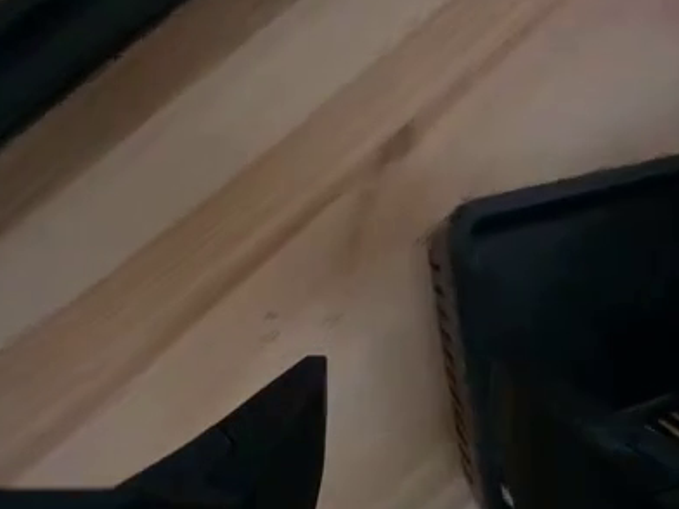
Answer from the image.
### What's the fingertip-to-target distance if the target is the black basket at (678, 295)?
12.7 centimeters

